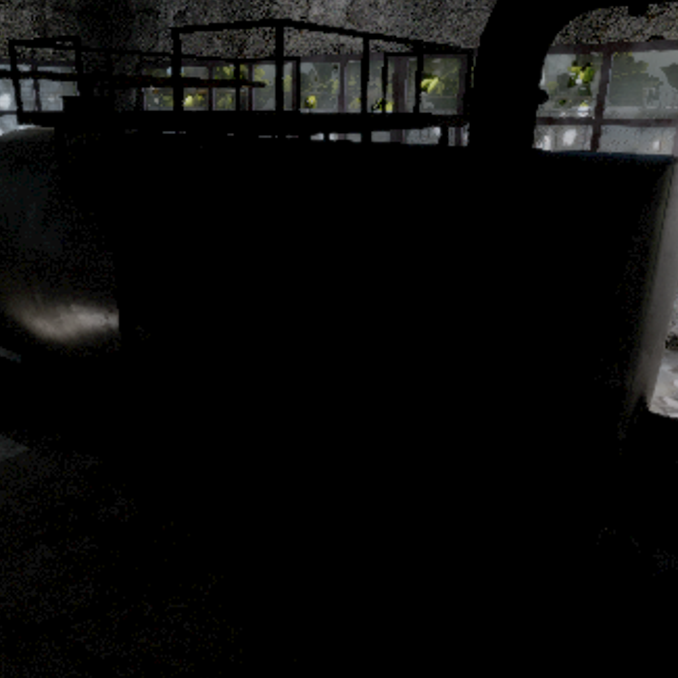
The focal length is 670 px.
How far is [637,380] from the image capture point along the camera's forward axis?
21.2ft

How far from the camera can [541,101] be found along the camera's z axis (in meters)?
5.99

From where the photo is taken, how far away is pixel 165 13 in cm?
1671

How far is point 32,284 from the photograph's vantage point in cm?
802

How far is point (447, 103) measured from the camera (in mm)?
53574

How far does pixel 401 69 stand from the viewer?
13.7m

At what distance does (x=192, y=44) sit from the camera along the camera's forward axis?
16.5 m

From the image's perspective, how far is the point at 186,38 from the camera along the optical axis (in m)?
16.5
